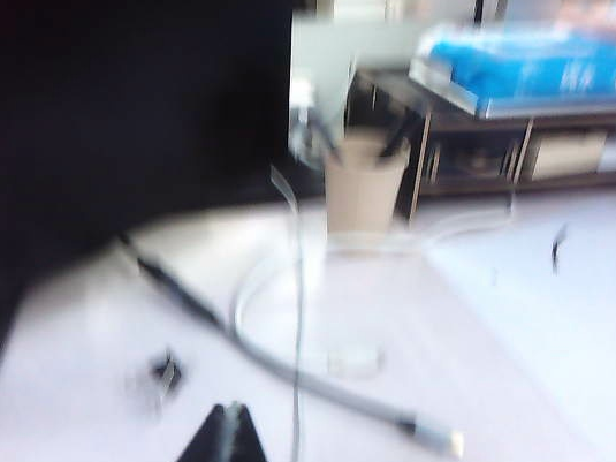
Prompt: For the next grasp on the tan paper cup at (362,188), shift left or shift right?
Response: right

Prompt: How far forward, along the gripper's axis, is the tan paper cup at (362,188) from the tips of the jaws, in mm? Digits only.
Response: 325

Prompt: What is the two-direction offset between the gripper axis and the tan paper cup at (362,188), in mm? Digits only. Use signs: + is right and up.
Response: [71, -112]

